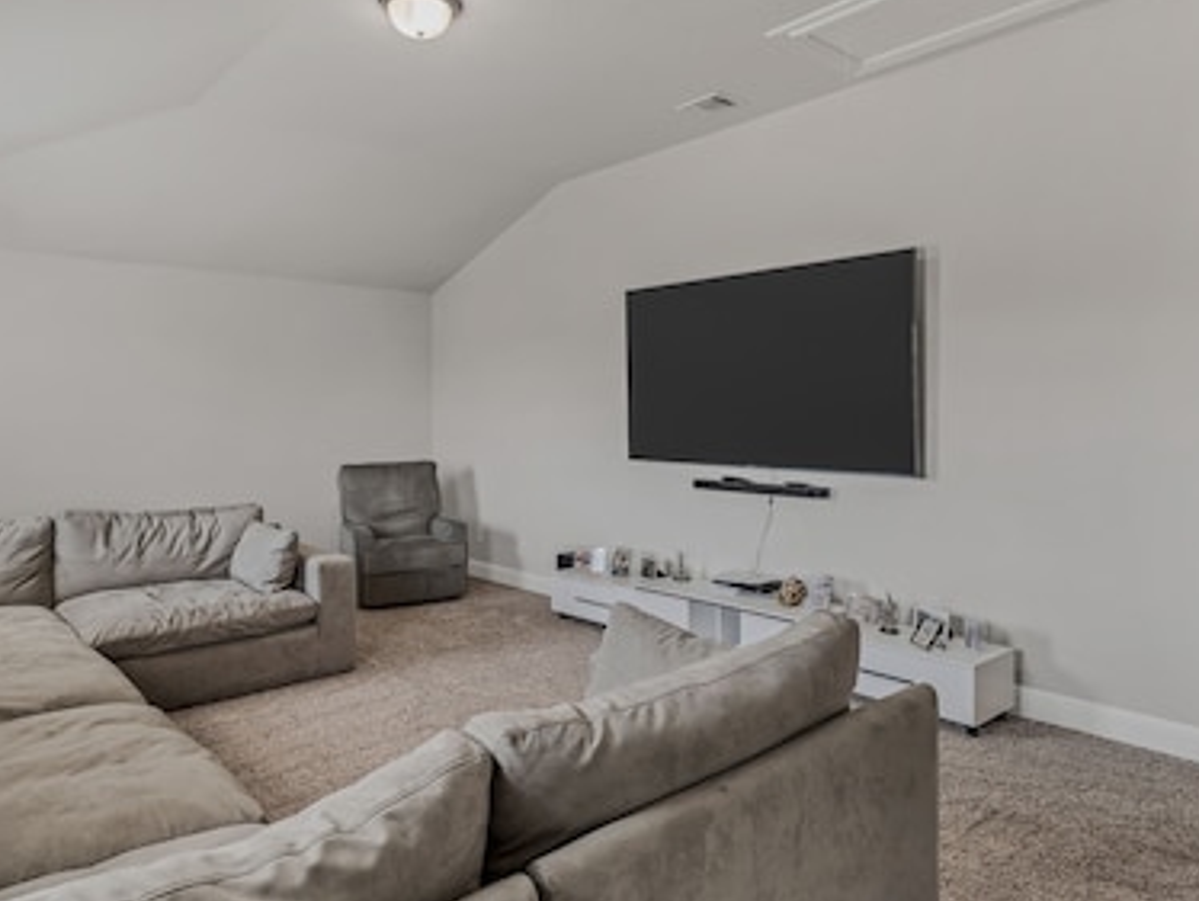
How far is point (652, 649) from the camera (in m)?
1.954
